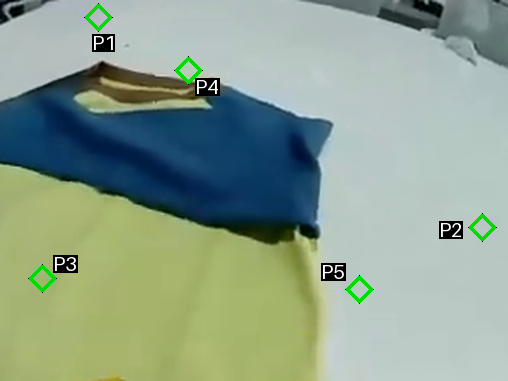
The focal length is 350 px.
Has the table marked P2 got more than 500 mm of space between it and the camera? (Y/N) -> N
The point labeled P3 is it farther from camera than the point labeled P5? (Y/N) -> N
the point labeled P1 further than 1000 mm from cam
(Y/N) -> N
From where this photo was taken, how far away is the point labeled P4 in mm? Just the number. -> 382
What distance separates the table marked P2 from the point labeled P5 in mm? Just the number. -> 144
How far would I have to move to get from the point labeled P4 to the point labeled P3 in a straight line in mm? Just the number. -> 293
